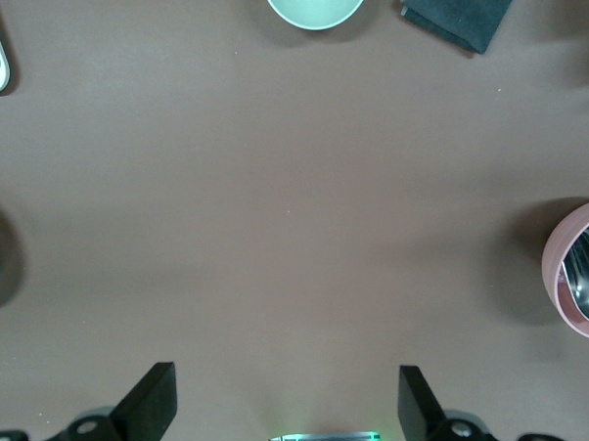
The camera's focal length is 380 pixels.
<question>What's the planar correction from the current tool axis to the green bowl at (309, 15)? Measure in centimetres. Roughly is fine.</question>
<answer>1 cm to the right and 28 cm up to line up with the green bowl at (309, 15).</answer>
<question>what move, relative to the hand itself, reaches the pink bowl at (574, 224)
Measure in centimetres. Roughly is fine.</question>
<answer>The pink bowl at (574, 224) is 33 cm to the right, 4 cm up and 30 cm forward.</answer>
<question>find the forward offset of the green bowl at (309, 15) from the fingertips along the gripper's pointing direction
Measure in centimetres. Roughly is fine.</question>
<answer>Looks like 31 cm.</answer>
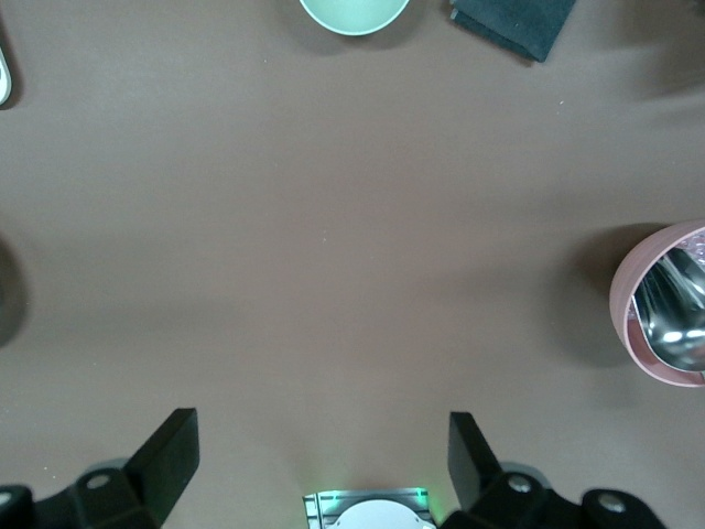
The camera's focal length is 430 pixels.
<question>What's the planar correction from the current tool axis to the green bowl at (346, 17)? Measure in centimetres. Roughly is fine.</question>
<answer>0 cm to the right and 28 cm up to line up with the green bowl at (346, 17).</answer>
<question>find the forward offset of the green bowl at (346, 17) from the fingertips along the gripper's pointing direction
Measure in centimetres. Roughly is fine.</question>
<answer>Looks like 31 cm.</answer>
